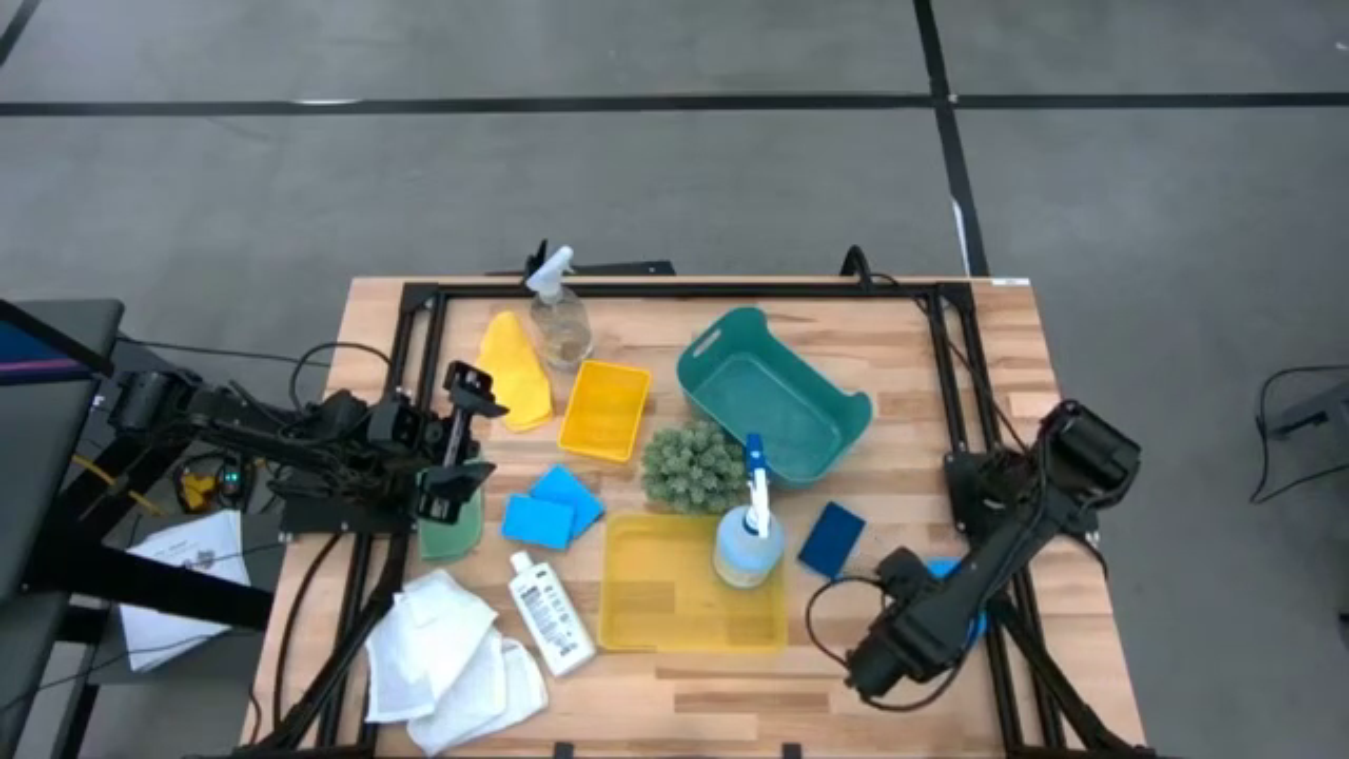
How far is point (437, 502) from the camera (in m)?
0.730
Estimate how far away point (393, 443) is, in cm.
70.4
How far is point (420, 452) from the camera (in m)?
0.738
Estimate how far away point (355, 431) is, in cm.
74.8
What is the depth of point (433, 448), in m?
0.755
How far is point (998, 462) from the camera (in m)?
0.892
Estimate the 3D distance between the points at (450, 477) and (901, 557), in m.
0.557
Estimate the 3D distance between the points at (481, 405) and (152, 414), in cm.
38.6
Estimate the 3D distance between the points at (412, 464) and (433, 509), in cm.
8.0
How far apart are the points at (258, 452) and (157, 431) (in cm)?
11.4
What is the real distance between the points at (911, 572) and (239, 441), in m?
0.844
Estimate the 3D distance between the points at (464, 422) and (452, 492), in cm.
8.6
